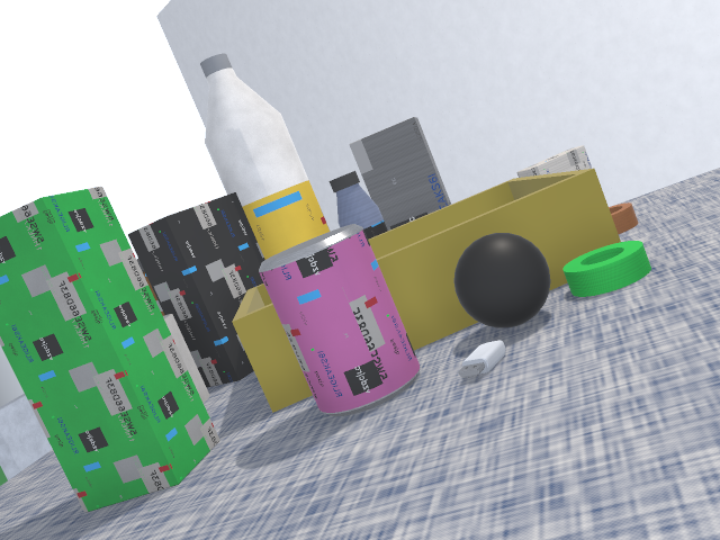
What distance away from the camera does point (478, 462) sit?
314 millimetres

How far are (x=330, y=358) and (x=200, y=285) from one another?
278 mm

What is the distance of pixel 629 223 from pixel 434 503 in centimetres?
42.8

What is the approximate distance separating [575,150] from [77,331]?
53.7 cm

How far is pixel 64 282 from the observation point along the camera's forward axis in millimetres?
445

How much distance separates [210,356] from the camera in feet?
2.302

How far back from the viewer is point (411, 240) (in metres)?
0.723

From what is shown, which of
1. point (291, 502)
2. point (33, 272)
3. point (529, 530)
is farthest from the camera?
point (33, 272)

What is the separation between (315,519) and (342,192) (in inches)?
17.78

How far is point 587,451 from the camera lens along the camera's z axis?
0.930ft

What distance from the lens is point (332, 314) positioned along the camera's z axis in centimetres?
43.6

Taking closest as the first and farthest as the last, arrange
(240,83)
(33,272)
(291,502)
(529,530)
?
(529,530)
(291,502)
(33,272)
(240,83)

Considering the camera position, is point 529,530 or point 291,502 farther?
point 291,502

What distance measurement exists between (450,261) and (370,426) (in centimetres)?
16.7

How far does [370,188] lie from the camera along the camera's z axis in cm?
80.7

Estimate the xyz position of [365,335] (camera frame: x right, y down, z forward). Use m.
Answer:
(0.003, 0.041, 0.441)

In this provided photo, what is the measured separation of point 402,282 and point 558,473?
0.270 metres

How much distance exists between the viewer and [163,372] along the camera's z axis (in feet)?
1.587

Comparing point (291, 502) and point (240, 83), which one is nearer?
point (291, 502)

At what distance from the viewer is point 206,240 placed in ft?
2.298

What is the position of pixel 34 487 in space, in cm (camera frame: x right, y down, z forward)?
(-27.5, 18.4, 61.1)

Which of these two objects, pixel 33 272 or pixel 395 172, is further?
pixel 395 172

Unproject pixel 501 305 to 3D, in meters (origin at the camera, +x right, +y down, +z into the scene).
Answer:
(0.093, 0.023, 0.463)
